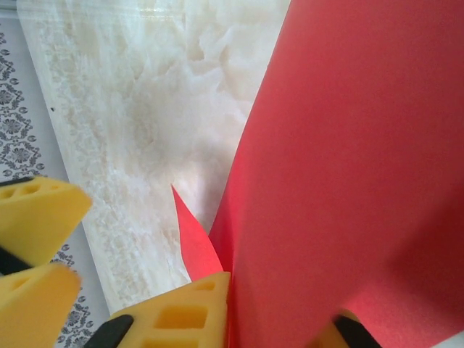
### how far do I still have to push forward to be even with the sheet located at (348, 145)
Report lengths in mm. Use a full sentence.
The approach-axis offset between the TCP and the sheet located at (348, 145) is 11 mm.

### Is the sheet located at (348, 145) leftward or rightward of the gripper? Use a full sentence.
To bring the tool in line with the sheet located at (348, 145), nudge it right.

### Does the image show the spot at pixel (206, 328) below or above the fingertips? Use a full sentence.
The spot at pixel (206, 328) appears below the fingertips in the image.

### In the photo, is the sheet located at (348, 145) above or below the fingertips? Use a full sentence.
The sheet located at (348, 145) appears above the fingertips in the photo.

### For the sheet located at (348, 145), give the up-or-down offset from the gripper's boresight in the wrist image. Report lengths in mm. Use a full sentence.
To bring the jaws onto the sheet located at (348, 145) vertically in the wrist view, the gripper should travel 44 mm up.

